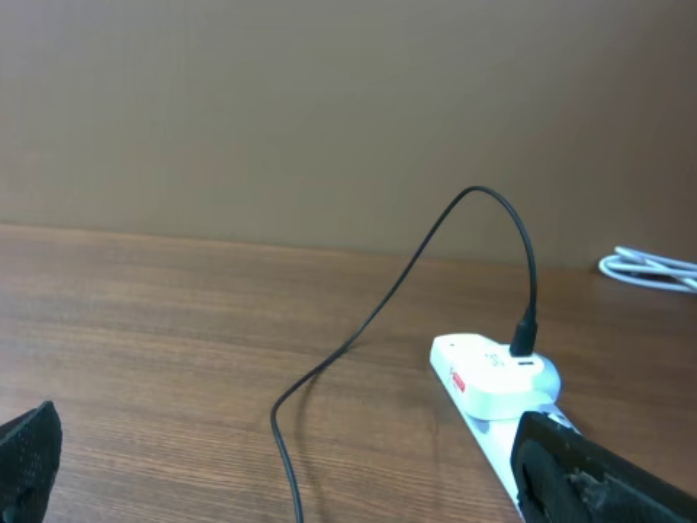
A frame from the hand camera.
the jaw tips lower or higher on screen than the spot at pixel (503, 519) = Higher.
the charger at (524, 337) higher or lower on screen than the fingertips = Higher.
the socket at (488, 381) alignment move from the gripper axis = 5.2 inches right / 5.1 inches down.
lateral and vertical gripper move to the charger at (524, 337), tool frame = 6.4 inches right / 4.5 inches down.
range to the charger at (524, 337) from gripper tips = 11.2 inches.
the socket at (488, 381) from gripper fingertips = 10.1 inches.
